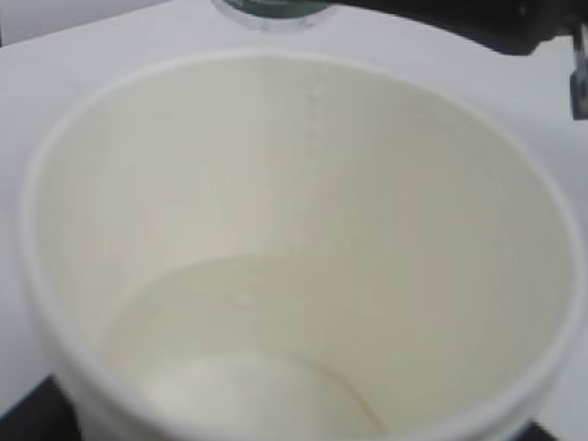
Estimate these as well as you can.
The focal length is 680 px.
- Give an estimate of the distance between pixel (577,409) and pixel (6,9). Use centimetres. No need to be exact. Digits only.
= 37
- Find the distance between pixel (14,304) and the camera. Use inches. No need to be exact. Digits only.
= 9
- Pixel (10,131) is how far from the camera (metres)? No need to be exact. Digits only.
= 0.32
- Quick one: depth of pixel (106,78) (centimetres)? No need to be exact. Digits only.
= 38
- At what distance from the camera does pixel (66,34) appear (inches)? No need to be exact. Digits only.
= 17
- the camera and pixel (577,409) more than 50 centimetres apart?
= No.
